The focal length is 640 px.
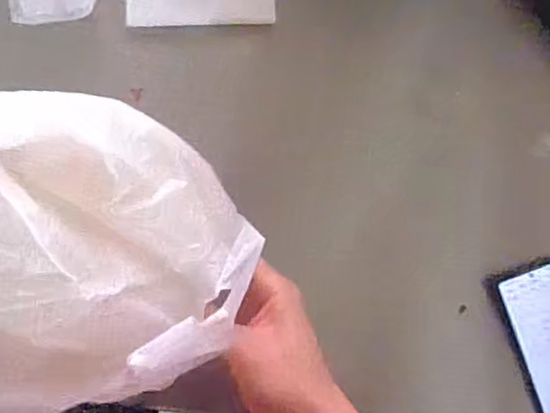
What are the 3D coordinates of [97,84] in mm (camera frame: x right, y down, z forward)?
(-175, -121, 620)

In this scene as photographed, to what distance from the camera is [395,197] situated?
0.699 metres

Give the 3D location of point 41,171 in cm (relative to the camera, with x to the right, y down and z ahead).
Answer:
(-12.7, -1.9, 34.7)

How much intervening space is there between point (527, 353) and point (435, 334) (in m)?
0.090

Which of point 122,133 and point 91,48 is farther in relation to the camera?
point 91,48

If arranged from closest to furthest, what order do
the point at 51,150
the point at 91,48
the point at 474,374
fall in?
the point at 51,150
the point at 91,48
the point at 474,374

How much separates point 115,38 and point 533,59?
42.8 centimetres

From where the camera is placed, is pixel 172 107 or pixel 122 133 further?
pixel 172 107

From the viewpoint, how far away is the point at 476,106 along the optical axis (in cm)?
66.1

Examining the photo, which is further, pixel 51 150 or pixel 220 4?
pixel 220 4

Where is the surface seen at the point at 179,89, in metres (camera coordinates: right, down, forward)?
(-0.096, -0.118, 0.633)

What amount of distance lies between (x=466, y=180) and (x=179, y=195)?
376 mm

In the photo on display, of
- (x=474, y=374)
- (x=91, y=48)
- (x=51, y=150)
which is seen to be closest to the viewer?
(x=51, y=150)

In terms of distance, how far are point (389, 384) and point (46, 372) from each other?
44.2 cm

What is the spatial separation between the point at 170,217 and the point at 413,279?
38.5 centimetres

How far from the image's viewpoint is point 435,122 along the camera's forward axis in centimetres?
68.0

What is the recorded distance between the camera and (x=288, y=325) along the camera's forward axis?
413 mm

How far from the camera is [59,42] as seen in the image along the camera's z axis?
0.614 m

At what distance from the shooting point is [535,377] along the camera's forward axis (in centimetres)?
66.0

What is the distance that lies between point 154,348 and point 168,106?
0.329 meters

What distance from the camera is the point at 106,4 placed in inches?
23.78

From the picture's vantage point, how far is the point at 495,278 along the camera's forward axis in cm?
66.1

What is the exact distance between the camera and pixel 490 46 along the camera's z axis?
2.185 feet
